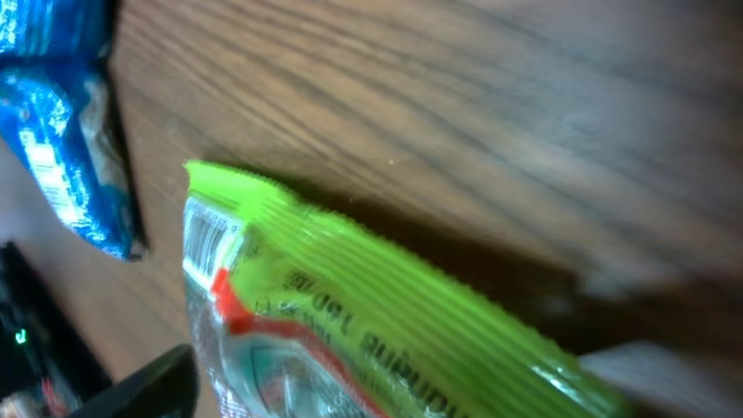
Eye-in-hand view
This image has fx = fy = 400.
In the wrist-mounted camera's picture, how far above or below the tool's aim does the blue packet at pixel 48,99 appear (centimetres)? Approximately 4.9 centimeters up.
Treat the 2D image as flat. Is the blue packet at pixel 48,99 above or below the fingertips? The blue packet at pixel 48,99 appears above the fingertips in the 2D image.
